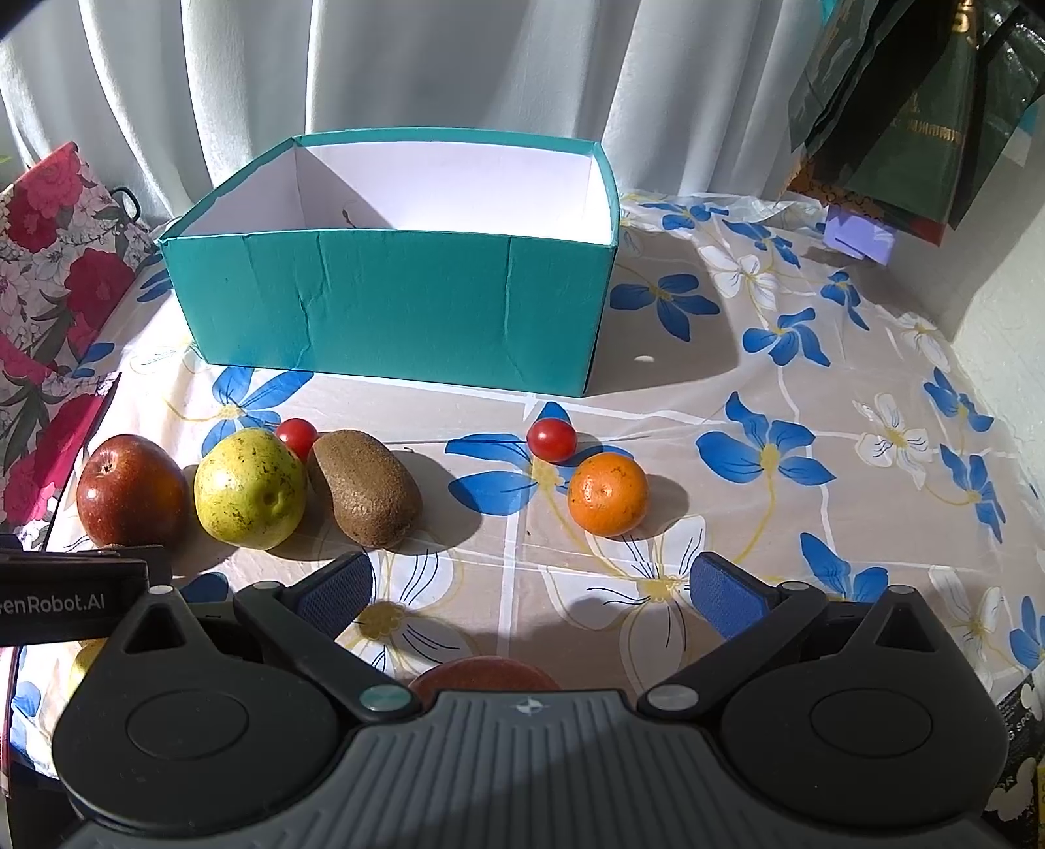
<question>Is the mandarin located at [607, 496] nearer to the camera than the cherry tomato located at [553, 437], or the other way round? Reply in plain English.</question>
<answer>The mandarin, by the look of it.</answer>
